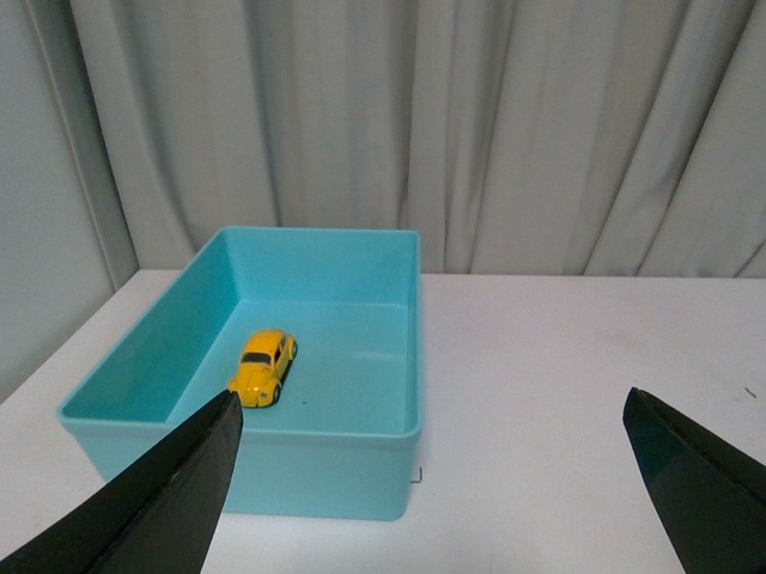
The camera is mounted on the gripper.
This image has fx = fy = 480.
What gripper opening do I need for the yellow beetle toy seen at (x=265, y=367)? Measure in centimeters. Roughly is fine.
4 centimeters

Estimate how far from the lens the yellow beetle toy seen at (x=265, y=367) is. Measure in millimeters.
434 millimeters

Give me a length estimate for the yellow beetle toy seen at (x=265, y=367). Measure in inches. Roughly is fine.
3 inches

